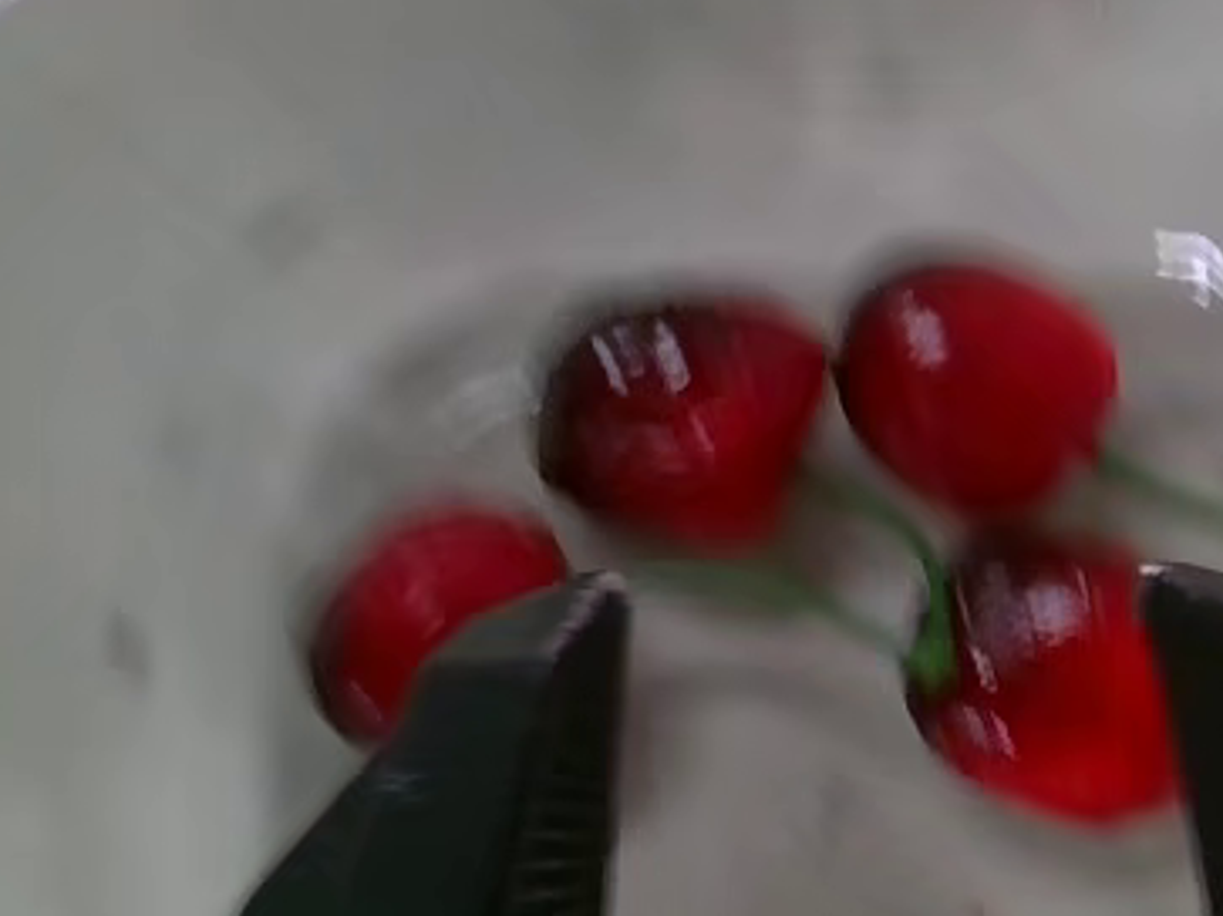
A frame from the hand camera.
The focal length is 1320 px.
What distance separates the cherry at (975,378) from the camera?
14.1 cm
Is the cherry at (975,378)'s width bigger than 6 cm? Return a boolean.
False
